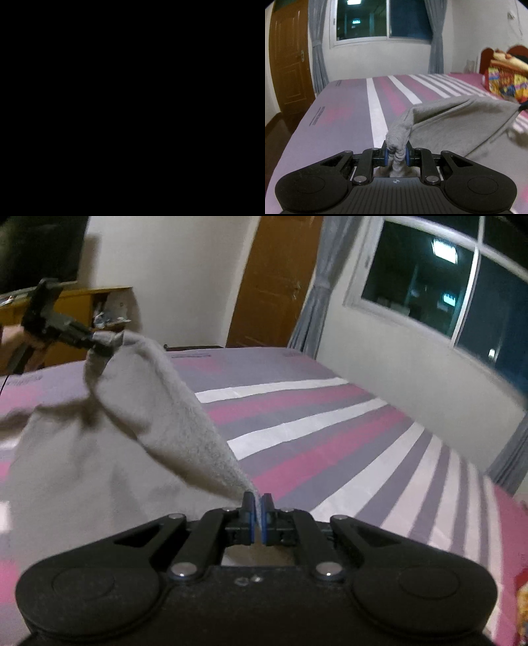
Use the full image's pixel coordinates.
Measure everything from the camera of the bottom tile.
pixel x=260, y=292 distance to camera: 191 cm
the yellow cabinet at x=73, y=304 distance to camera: 103 cm
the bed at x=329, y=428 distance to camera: 57 cm
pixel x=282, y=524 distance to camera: 10 cm
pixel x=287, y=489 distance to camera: 37 cm
